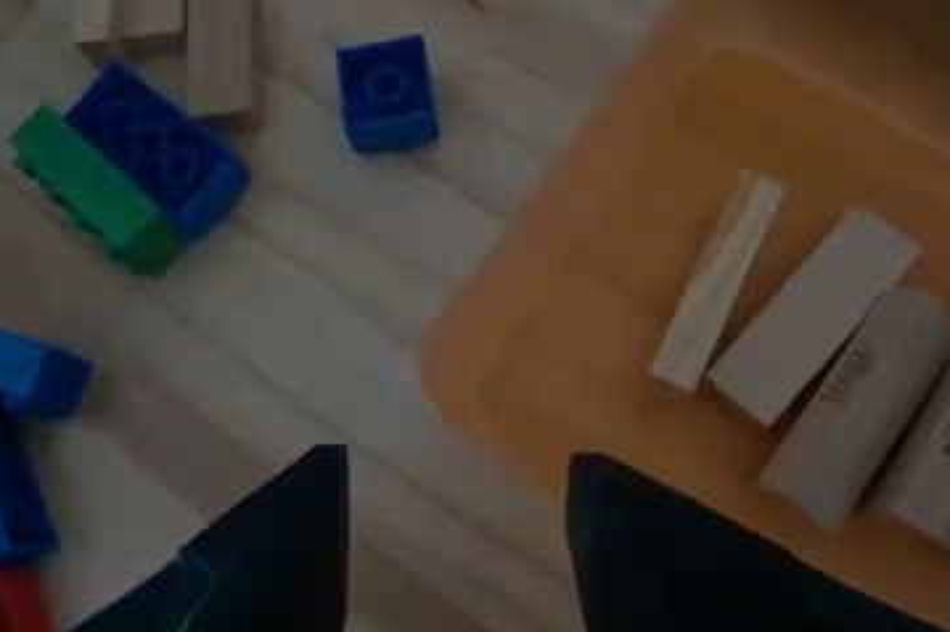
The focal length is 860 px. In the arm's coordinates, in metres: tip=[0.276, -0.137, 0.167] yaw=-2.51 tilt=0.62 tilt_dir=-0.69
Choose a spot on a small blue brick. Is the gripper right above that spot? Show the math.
Small blue brick: pixel (3, 363)
Spot straight below the gripper: (513, 518)
Offset right in the image ≈ -0.163 m
Offset up in the image ≈ 0.048 m
Image right, in the arm's axes = (cos(yaw), sin(yaw)) = (cos(-2.51), sin(-2.51)) = (-0.807, -0.590)
Image up, in the arm's axes = (-sin(yaw), cos(yaw)) = (0.590, -0.807)
Move = offset right × image right + offset up × image up = -0.163 × (-0.807, -0.590) + 0.048 × (0.590, -0.807) = (0.160, 0.057) m
Target = tip + move = (0.276, -0.137) + (0.160, 0.057) = (0.436, -0.080) m
Distance to move = √(0.160² + 0.057²) = 0.170 m
Lined up (within 0.02 m)? 0.170 ≥ 0.02, so no
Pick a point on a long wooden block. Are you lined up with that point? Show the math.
Long wooden block: pixel (781, 353)
Spot straight below the gripper: (513, 518)
Offset right in the image ≈ 0.083 m
Offset up in the image ≈ 0.048 m
Image right, in the arm's axes = (cos(yaw), sin(yaw)) = (cos(-2.51), sin(-2.51)) = (-0.807, -0.590)
Image up, in the arm's axes = (-sin(yaw), cos(yaw)) = (0.590, -0.807)
Move = offset right × image right + offset up × image up = 0.083 × (-0.807, -0.590) + 0.048 × (0.590, -0.807) = (-0.039, -0.088) m
Target = tip + move = (0.276, -0.137) + (-0.039, -0.088) = (0.237, -0.225) m
Distance to move = √((-0.039)² + (-0.088)²) = 0.096 m
Lined up (within 0.02 m)? 0.096 ≥ 0.02, so no
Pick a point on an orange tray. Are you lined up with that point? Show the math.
Orange tray: pixel (850, 67)
Spot straight below the gripper: (513, 518)
Offset right in the image ≈ 0.119 m
Offset up in the image ≈ 0.149 m
Image right, in the arm's axes = (cos(yaw), sin(yaw)) = (cos(-2.51), sin(-2.51)) = (-0.807, -0.590)
Image up, in the arm's axes = (-sin(yaw), cos(yaw)) = (0.590, -0.807)
Move = offset right × image right + offset up × image up = 0.119 × (-0.807, -0.590) + 0.149 × (0.590, -0.807) = (-0.008, -0.190) m
Target = tip + move = (0.276, -0.137) + (-0.008, -0.190) = (0.268, -0.327) m
Distance to move = √((-0.008)² + (-0.190)²) = 0.190 m
Lined up (within 0.02 m)? 0.190 ≥ 0.02, so no
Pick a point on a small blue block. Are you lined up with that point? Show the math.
Small blue block: pixel (387, 93)
Spot straight below the gripper: (513, 518)
Offset right in the image ≈ -0.038 m
Offset up in the image ≈ 0.146 m
Image right, in the arm's axes = (cos(yaw), sin(yaw)) = (cos(-2.51), sin(-2.51)) = (-0.807, -0.590)
Image up, in the arm's axes = (-sin(yaw), cos(yaw)) = (0.590, -0.807)
Move = offset right × image right + offset up × image up = -0.038 × (-0.807, -0.590) + 0.146 × (0.590, -0.807) = (0.117, -0.095) m
Target = tip + move = (0.276, -0.137) + (0.117, -0.095) = (0.393, -0.232) m
Distance to move = √(0.117² + (-0.095)²) = 0.151 m
Lined up (within 0.02 m)? 0.151 ≥ 0.02, so no
